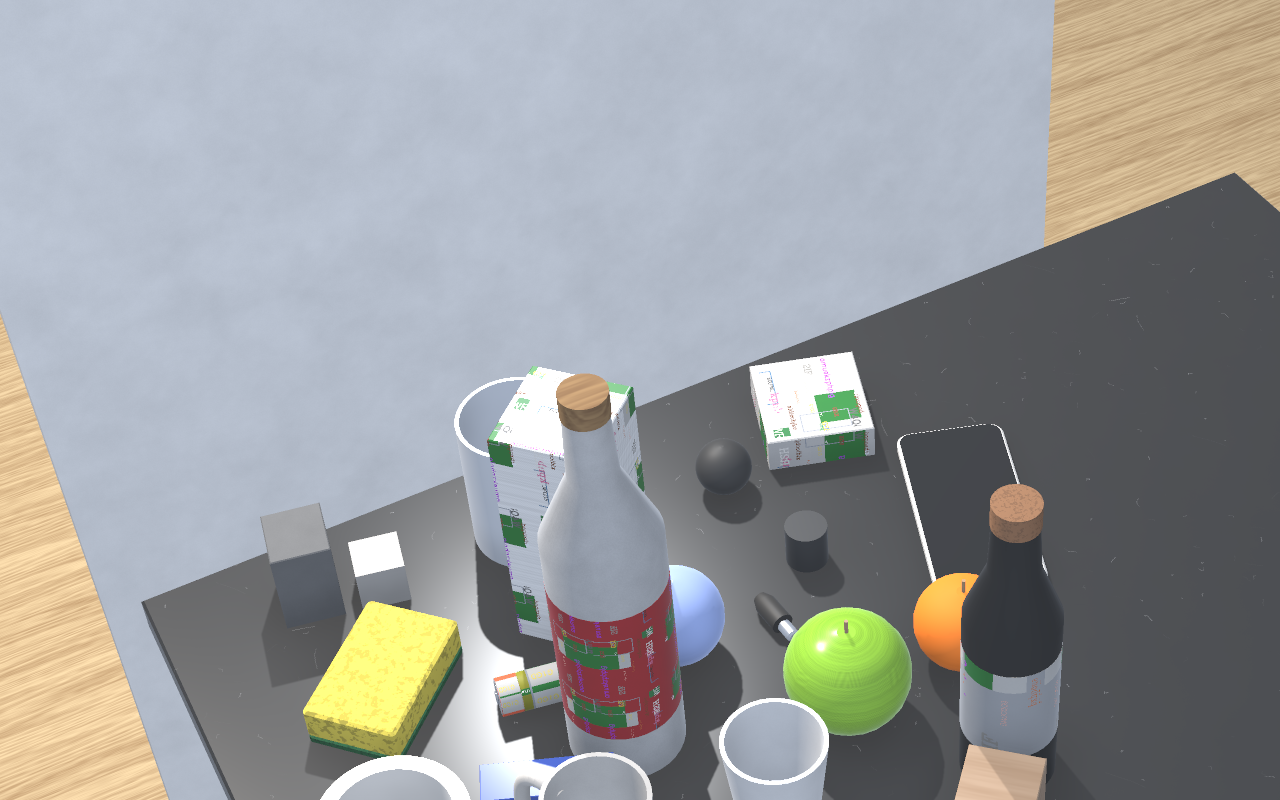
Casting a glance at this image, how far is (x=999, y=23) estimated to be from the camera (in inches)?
82.64

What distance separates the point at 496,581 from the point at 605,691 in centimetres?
21.3

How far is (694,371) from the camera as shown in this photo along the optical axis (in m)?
2.192

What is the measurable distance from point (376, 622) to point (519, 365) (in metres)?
0.524

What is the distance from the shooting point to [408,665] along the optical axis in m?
1.572

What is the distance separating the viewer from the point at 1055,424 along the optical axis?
173.0 centimetres

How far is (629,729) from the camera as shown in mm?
1496

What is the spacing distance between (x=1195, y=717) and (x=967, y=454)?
0.267 meters

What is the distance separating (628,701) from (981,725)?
0.703 feet

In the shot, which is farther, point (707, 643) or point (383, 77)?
point (383, 77)

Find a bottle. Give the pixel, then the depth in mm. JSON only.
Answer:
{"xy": [609, 594], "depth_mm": 1411}

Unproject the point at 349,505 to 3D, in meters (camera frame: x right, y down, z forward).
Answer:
(-0.253, 0.092, 2.101)

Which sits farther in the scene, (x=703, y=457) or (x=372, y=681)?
(x=703, y=457)

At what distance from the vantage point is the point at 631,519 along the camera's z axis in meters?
1.398

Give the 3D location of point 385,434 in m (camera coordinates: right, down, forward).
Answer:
(-0.218, 0.030, 2.069)

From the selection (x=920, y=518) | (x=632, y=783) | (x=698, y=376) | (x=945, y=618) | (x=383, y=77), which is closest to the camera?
(x=632, y=783)

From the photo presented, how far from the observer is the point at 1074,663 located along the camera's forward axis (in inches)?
61.75

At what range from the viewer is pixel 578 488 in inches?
54.51

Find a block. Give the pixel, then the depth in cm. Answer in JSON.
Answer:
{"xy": [302, 565], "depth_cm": 161.0}
